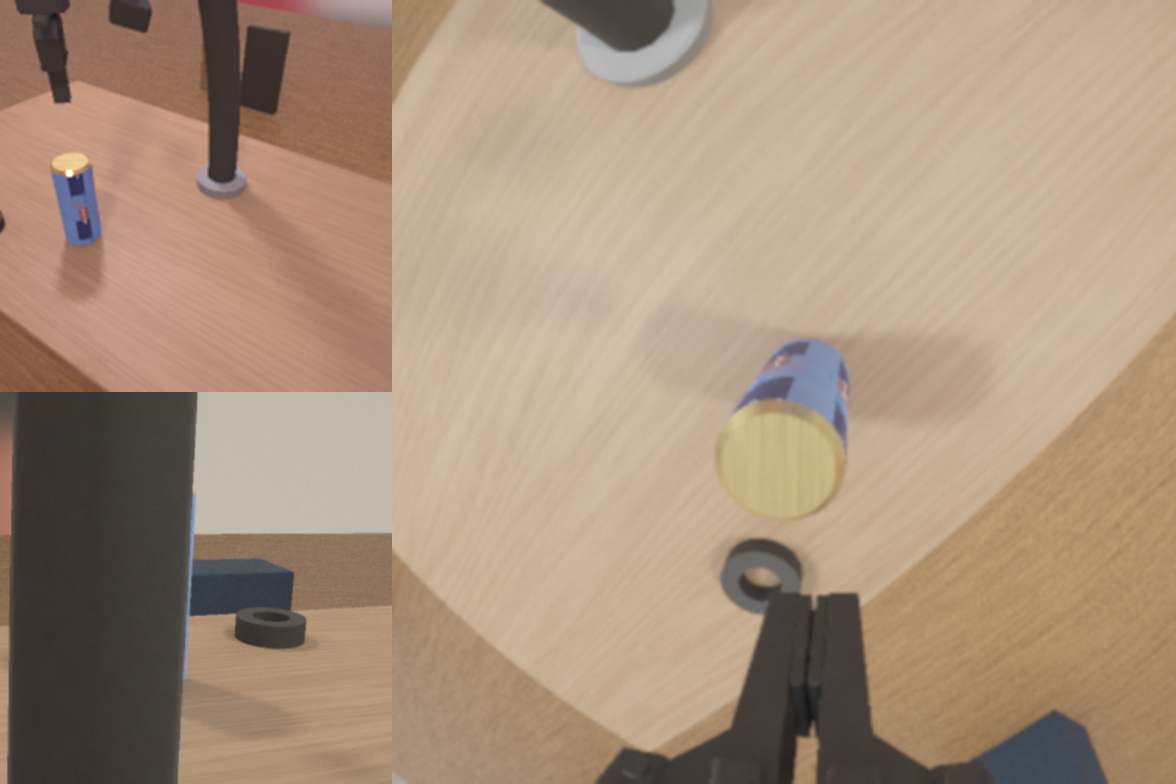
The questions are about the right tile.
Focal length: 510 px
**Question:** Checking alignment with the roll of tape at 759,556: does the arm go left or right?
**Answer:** Left.

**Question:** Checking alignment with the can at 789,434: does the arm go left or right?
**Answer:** Left.

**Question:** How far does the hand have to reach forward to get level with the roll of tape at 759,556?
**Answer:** Roughly 207 mm.

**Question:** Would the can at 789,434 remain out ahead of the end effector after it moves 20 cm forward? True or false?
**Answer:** False.

